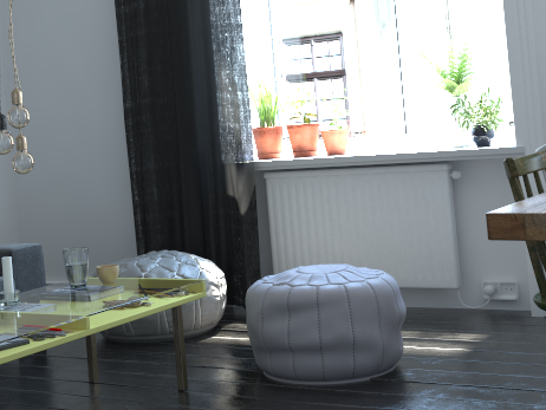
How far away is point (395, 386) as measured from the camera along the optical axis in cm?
383

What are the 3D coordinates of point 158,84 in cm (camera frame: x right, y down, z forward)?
(-62, -65, 561)

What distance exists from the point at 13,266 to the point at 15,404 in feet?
3.23

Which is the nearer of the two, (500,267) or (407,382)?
(407,382)

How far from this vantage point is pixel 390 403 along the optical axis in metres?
3.61

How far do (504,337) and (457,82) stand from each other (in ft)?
4.51

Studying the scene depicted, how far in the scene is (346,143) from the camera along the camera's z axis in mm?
5536

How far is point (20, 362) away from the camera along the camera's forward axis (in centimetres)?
463

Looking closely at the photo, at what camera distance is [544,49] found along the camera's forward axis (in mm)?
4754

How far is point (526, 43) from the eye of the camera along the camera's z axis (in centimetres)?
477

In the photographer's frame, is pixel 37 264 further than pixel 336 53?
No

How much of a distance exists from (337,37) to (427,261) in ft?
4.55

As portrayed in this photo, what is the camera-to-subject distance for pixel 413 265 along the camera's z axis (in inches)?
205

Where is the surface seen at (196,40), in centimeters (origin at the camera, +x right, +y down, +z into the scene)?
(-40, -87, 545)

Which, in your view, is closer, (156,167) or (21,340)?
(21,340)

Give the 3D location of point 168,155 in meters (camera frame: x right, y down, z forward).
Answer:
(-0.57, -0.27, 5.63)

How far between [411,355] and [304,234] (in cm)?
130

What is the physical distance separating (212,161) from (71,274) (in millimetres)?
1694

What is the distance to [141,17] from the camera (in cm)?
560

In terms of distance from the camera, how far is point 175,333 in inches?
155

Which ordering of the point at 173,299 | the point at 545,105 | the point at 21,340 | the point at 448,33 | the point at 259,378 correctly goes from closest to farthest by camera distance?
the point at 21,340 → the point at 173,299 → the point at 259,378 → the point at 545,105 → the point at 448,33

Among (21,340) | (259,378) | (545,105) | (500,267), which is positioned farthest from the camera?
(500,267)

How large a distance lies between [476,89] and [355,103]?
2.23 feet
